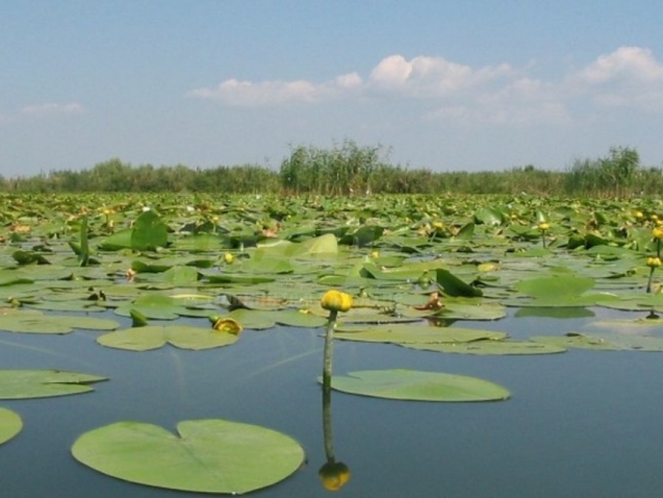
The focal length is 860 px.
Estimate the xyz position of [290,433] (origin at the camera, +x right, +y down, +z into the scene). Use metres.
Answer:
(-0.05, 0.20, 0.96)

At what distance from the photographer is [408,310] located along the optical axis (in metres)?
1.87

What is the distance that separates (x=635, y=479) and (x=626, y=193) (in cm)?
1600

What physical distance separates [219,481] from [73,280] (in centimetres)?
176

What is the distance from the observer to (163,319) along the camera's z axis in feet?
5.74

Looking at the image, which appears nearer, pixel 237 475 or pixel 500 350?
pixel 237 475

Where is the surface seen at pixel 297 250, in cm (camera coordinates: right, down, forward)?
(-13, 1, 320)

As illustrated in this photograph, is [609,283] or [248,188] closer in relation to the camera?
[609,283]

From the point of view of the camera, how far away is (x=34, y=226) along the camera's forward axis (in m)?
5.27

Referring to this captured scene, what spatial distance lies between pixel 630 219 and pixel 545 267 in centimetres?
347

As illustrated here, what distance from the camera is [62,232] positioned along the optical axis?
14.8 feet

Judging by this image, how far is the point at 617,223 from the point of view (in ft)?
18.1

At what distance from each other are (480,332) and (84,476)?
2.95 feet

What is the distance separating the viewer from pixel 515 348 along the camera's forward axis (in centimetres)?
142

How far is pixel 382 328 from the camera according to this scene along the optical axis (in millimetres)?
1609

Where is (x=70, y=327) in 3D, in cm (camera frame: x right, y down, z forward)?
(-49, 15, 159)

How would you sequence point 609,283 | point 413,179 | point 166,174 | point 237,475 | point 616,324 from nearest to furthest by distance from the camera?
point 237,475
point 616,324
point 609,283
point 413,179
point 166,174

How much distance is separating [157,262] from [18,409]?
200 centimetres

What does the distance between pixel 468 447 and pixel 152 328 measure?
2.53 feet

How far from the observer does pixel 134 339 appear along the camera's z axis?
4.76 ft

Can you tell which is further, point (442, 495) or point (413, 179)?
point (413, 179)

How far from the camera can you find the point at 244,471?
0.76 m

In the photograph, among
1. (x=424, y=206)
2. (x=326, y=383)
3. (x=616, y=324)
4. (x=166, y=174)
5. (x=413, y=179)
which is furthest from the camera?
(x=166, y=174)
